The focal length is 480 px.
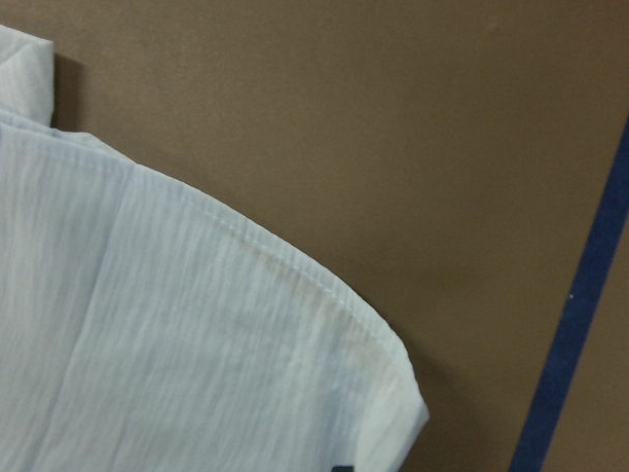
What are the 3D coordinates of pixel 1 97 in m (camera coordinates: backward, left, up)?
(-0.204, 0.134, 0.060)

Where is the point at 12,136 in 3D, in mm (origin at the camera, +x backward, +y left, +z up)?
(-200, 127, 42)

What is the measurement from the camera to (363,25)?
0.186m

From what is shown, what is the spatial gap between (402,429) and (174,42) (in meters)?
0.175

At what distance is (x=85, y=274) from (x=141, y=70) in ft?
0.289

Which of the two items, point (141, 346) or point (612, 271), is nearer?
point (612, 271)

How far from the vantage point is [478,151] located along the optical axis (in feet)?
0.577

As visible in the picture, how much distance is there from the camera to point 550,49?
0.174 metres

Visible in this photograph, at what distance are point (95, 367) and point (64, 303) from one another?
29 millimetres

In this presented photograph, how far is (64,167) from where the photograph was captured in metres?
0.197

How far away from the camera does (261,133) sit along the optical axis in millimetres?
190

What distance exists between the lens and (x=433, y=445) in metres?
0.172

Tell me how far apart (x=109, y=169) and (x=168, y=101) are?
0.122 ft

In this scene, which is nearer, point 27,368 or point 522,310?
point 522,310

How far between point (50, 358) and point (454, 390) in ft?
0.524

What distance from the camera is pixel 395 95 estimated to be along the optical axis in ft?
0.598

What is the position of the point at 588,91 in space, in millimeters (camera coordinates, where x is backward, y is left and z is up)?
(-171, -99, 52)

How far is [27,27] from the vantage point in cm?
21.2

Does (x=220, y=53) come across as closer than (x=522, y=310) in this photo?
No

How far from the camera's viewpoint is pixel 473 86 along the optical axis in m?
0.178

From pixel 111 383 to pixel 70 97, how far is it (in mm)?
123
